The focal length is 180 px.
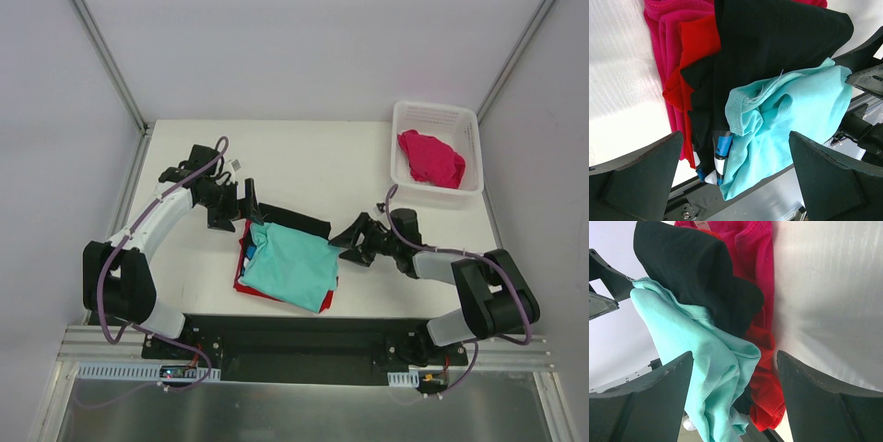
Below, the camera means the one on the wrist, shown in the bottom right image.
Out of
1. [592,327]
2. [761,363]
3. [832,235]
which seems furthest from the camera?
[592,327]

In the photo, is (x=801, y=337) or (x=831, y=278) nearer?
(x=831, y=278)

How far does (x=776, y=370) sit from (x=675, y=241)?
6.50 inches

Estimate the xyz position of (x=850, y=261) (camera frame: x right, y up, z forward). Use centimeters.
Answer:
(6.5, 4.1, 10.1)

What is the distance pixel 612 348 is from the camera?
72.6 centimetres

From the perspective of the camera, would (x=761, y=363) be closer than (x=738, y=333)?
No

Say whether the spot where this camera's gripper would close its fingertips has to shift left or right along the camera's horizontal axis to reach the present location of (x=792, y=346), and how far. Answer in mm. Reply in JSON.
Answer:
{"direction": "right", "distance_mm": 54}

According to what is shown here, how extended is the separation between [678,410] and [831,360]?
0.113m

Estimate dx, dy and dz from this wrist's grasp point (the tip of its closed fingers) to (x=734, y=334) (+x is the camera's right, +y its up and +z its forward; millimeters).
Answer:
(-1, 17, 18)

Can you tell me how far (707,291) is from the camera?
0.137 m

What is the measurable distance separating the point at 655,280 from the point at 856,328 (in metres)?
0.253

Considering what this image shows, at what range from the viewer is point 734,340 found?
157mm

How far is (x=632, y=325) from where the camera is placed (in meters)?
0.735

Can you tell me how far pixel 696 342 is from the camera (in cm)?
14.9

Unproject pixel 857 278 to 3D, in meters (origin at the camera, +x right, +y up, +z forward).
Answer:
(0.069, 0.031, 0.100)

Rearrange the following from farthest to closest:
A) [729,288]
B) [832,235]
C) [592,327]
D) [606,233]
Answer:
[592,327], [606,233], [729,288], [832,235]

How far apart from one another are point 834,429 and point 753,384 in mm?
152

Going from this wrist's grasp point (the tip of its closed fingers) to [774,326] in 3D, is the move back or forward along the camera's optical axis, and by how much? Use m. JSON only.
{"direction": "forward", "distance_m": 0.035}

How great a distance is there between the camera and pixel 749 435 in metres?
0.365

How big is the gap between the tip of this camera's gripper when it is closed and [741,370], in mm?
17

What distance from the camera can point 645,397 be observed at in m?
0.072

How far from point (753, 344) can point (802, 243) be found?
0.087 meters

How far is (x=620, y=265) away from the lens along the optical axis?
646 mm

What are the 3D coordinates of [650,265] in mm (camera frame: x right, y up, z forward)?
(-114, 89, 234)

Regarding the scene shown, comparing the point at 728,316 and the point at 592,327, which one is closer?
the point at 728,316

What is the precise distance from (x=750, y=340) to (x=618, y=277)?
0.297 m

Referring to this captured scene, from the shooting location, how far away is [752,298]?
0.153 meters
